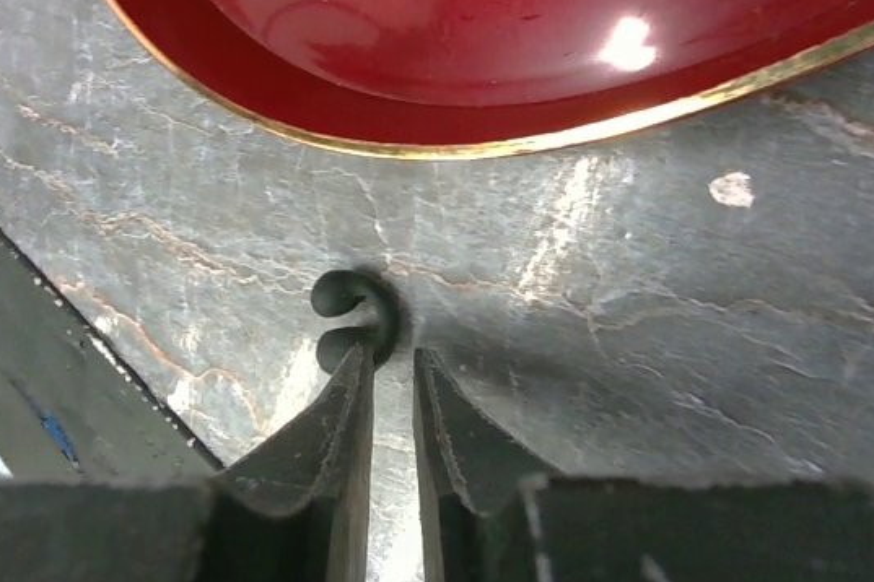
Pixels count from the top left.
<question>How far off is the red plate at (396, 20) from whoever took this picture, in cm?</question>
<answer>14.2 centimetres.</answer>
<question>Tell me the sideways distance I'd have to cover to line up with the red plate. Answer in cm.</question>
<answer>0.1 centimetres right.</answer>
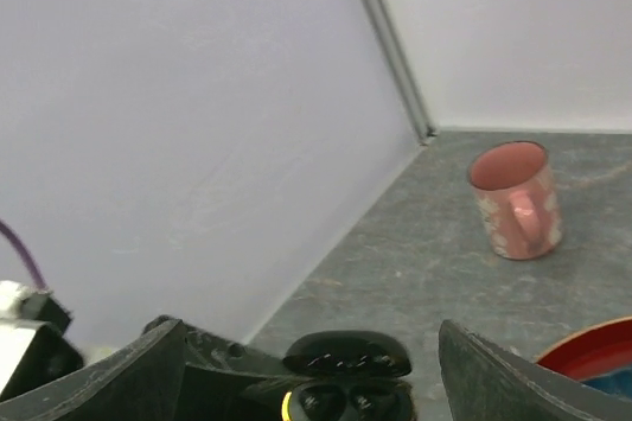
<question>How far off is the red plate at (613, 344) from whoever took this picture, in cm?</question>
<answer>43.7 centimetres.</answer>
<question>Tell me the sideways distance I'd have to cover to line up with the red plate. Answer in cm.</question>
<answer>28.4 centimetres right.</answer>
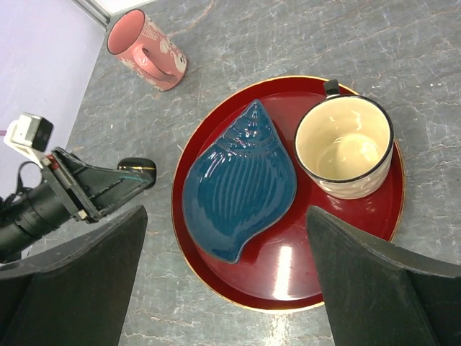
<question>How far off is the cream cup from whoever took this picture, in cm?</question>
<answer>31.6 centimetres.</answer>
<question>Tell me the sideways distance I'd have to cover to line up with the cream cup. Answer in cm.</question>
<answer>13.3 centimetres right.</answer>
